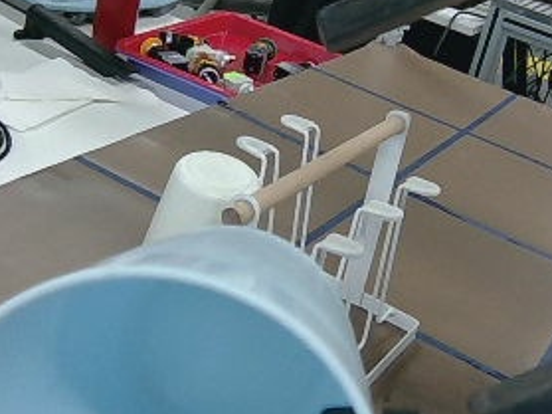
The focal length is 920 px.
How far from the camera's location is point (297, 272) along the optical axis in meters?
0.197

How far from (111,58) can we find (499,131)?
552 millimetres

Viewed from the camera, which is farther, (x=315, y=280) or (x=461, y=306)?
(x=461, y=306)

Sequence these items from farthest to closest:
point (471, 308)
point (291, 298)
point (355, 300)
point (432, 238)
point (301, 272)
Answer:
point (432, 238), point (471, 308), point (355, 300), point (301, 272), point (291, 298)

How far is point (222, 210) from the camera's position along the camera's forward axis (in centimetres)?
53.1

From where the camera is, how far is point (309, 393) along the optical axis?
0.216 m

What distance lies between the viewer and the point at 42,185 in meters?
0.853

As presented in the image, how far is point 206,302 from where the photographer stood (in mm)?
217

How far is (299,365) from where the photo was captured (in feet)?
0.713

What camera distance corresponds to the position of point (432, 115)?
1237mm

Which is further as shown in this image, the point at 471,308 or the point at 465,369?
the point at 471,308

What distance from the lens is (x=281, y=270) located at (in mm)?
188

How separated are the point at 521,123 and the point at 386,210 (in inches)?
28.99

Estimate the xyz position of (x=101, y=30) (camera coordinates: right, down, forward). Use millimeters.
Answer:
(-262, -266, 1380)

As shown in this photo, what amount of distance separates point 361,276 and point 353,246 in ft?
0.731

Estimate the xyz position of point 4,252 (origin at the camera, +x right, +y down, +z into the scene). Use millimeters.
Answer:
(-217, 36, 752)

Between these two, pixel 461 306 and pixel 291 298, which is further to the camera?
pixel 461 306

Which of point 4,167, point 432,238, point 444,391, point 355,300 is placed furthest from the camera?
point 4,167

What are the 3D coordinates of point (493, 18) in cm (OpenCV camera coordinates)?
(47.2, -40.7, 195.0)

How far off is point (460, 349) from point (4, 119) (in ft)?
2.092

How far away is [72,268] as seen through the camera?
2.467ft

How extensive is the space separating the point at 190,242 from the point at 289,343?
0.139 feet

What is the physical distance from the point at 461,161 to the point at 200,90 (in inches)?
14.91
